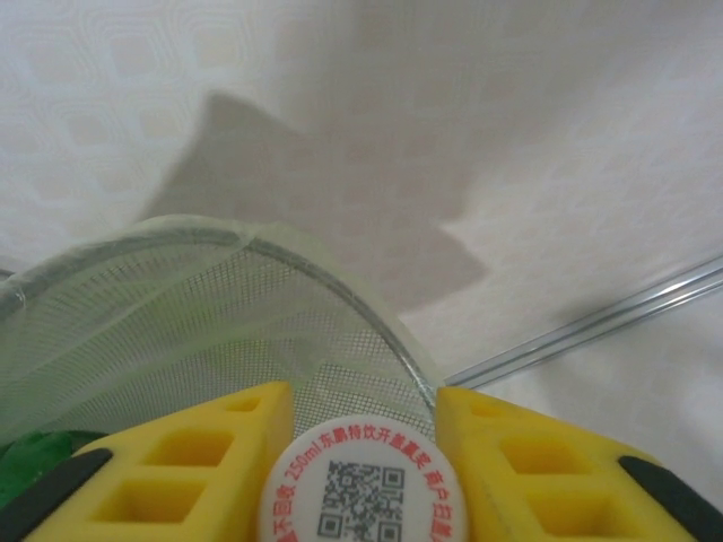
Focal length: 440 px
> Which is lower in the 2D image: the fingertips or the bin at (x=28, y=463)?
The bin at (x=28, y=463) is lower in the 2D image.
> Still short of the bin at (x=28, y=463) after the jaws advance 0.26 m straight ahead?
no
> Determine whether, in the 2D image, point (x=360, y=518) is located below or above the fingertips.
In the 2D image, point (x=360, y=518) is below the fingertips.
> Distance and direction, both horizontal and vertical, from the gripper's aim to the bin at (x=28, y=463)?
0.233 m left and 0.194 m down should do it.
